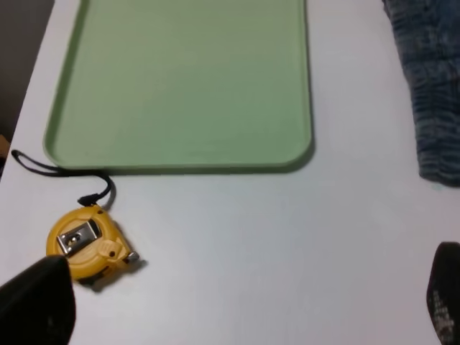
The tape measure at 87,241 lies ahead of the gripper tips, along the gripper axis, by 21.7 cm.
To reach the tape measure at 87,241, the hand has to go left.
